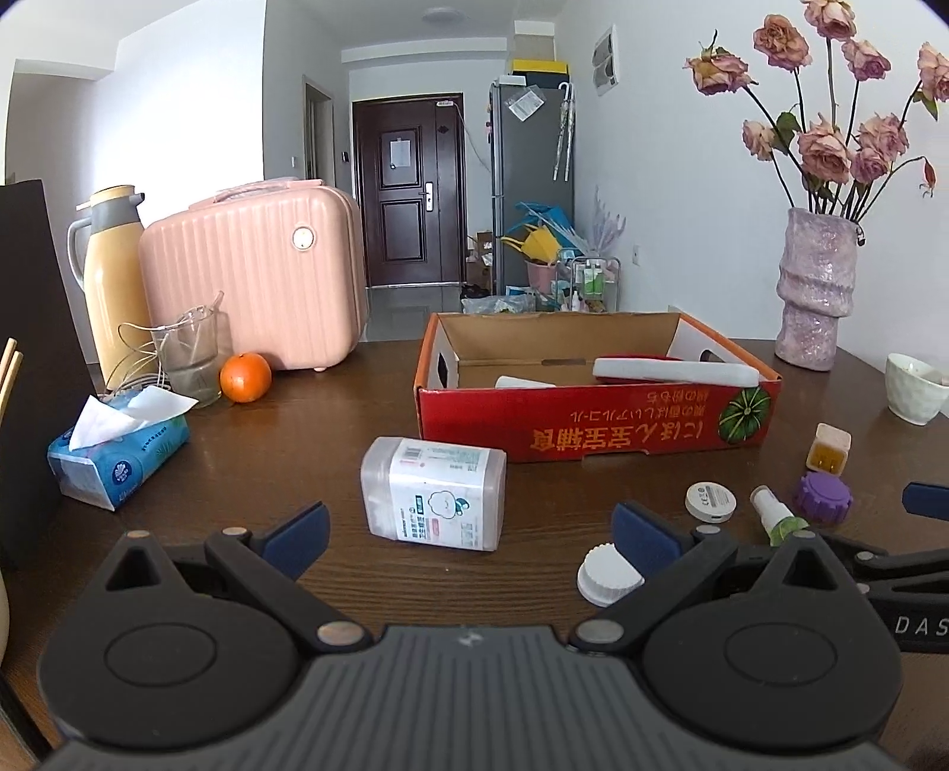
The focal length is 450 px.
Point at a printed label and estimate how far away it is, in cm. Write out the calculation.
Position in the image: (436, 483)
Opposite edges: (390, 491), (482, 497)
Apparent size = sqrt((482 - 390)^2 + (497 - 491)^2) = 92 px
True size: about 5.4 cm
Distance from the camera = focal length * true size / apparent size = 450 * 5.4 / 92 = 26.4 cm
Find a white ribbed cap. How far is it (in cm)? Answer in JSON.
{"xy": [604, 579], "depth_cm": 22.7}
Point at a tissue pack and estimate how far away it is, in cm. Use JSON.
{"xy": [100, 475], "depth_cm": 27.0}
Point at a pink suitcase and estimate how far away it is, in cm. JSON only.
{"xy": [282, 245], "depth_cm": 47.2}
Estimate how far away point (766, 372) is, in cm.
35.7
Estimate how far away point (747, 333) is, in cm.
104.3
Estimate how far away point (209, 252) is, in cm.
46.4
